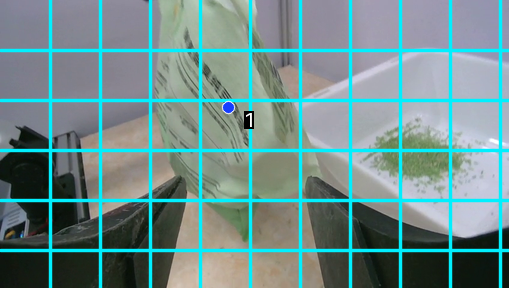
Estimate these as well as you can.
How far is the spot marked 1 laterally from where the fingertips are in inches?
0.6 in left.
